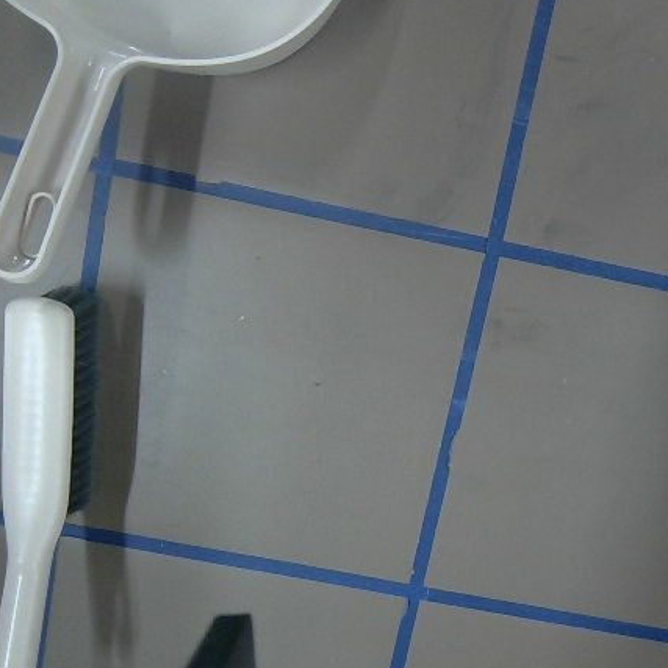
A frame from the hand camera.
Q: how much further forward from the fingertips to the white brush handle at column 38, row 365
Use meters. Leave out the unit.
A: 0.249
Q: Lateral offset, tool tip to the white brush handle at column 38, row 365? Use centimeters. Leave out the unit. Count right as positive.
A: -22.6
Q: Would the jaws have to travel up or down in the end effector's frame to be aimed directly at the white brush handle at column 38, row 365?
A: up
